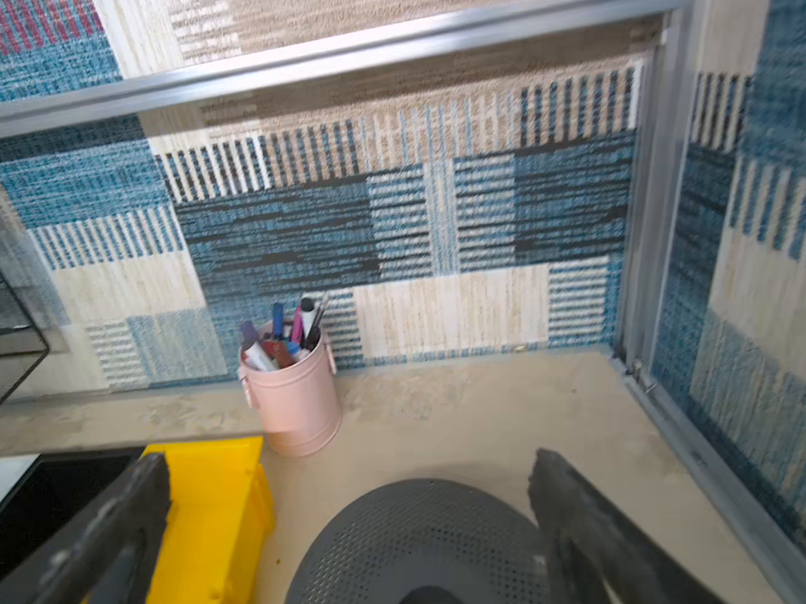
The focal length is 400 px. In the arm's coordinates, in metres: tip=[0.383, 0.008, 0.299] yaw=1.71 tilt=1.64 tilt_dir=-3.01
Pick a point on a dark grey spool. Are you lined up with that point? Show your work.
Dark grey spool: pixel (423, 542)
Where the gripper would land, going straight down: below the image
Gap right in the image ~ 0.019 m
Gap up in the image ~ 0.133 m
Image right, in the arm's axes = (cos(yaw), sin(yaw)) = (cos(1.71), sin(1.71)) = (-0.139, 0.990)
Image up, in the arm's axes = (-sin(yaw), cos(yaw)) = (-0.990, -0.139)
Move = gap right * image right + gap up * image up = 0.019 * (-0.139, 0.990) + 0.133 * (-0.990, -0.139) = (-0.134, 0.000) m
Target = tip + move = (0.383, 0.008) + (-0.134, 0.000) = (0.249, 0.008) m
Length of the move = sqrt((-0.134)**2 + 0.000**2) = 0.134 m
Lined up (within 0.02 m)? 0.134 >= 0.02, so no
